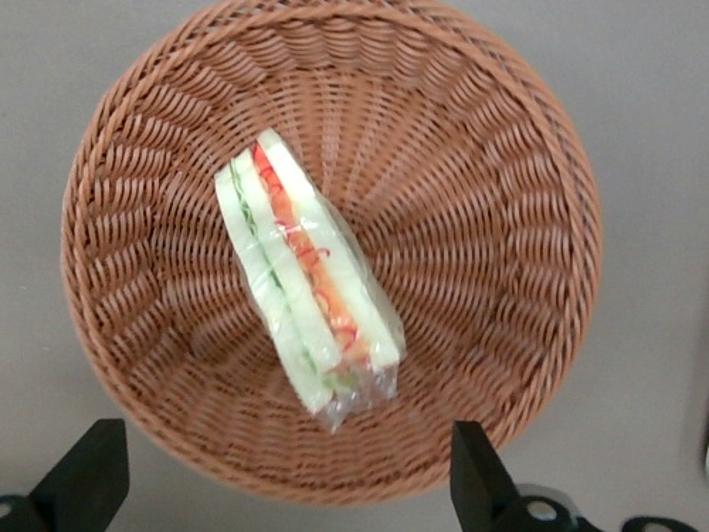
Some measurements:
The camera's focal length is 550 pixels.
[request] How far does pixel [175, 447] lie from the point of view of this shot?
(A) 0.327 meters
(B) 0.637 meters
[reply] (A) 0.327 meters
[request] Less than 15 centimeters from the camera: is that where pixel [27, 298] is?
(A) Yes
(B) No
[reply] (B) No
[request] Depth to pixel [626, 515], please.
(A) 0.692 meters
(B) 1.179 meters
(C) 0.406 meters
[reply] (C) 0.406 meters
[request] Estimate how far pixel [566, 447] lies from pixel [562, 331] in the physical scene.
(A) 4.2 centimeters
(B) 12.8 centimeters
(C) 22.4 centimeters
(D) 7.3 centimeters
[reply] (B) 12.8 centimeters
